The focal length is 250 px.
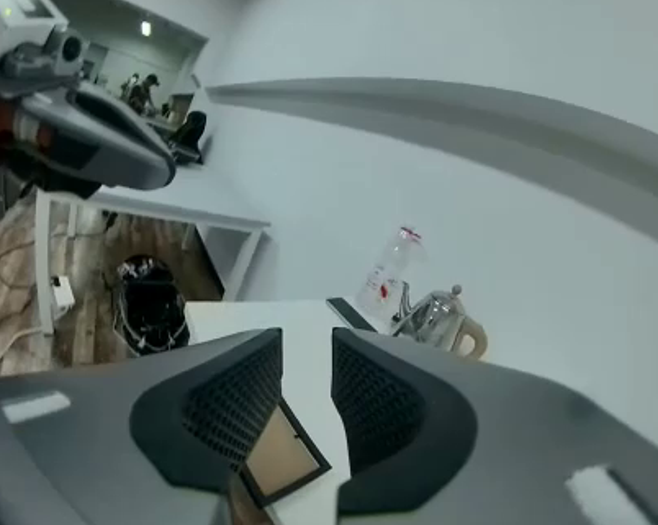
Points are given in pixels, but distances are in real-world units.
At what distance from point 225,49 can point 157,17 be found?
0.982 m

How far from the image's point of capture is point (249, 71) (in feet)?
4.773

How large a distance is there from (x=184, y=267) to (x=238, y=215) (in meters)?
0.922

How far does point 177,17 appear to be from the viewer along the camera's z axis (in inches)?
66.58

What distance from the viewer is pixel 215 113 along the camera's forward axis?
2.287 meters

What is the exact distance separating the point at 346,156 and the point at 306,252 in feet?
1.569

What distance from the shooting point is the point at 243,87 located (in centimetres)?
160.7

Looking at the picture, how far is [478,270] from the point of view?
2.227 ft

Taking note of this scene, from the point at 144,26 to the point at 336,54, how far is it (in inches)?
169.11

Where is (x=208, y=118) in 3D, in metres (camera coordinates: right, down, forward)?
(-1.458, -1.692, 2.422)

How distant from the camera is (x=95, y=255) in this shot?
4.133 ft

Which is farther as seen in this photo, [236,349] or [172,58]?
[172,58]

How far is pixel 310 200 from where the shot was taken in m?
1.156

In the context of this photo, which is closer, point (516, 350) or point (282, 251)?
point (516, 350)

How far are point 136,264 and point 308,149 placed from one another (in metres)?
1.256

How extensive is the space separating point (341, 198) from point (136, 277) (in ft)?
4.033

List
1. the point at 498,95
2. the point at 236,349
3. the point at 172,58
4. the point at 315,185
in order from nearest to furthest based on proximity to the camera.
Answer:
the point at 236,349 → the point at 498,95 → the point at 315,185 → the point at 172,58

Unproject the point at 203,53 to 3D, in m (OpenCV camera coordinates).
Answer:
(-1.582, -2.577, 2.156)

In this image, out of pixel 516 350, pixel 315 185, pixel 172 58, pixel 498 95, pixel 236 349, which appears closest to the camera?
pixel 236 349

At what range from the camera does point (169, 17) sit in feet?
5.377

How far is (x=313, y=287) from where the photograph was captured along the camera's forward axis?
1.100 m

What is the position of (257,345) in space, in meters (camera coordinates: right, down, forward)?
(-0.031, 0.038, 0.109)
